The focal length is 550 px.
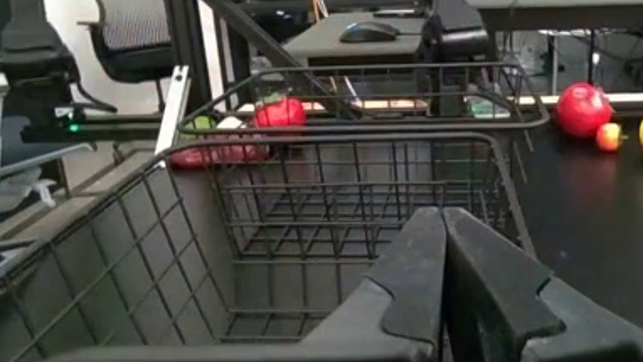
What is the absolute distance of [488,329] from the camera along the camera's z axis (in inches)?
2.83

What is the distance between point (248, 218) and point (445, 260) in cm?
49.5

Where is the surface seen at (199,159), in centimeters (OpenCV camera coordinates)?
(-15.3, -3.0, 72.8)

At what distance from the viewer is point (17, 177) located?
1965 millimetres

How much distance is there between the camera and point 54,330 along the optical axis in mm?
432

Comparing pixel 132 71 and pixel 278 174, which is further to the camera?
pixel 132 71

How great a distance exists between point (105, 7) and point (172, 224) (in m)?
3.285

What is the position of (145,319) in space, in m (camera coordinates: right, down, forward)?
(-0.126, 0.100, 0.429)

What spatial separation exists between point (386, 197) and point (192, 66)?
36.8 cm

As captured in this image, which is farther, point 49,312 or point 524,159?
point 524,159

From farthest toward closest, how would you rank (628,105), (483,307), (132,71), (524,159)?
(132,71) → (628,105) → (524,159) → (483,307)

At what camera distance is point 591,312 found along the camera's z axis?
6.3 centimetres

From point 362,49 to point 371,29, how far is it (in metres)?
0.124

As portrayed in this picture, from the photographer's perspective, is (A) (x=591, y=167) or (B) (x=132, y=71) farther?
(B) (x=132, y=71)

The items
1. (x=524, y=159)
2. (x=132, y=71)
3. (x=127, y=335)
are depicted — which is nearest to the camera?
(x=127, y=335)

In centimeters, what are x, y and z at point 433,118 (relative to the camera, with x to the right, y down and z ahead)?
(15.6, -8.6, 73.9)

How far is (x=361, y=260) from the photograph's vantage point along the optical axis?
1.506 ft

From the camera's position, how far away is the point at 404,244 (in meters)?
0.086

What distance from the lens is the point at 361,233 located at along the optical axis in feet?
1.677

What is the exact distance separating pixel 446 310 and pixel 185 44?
2.411 feet

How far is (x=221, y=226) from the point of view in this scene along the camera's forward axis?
1.836 feet

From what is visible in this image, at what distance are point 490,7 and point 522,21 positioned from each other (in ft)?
0.231

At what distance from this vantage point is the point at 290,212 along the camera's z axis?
1.879ft
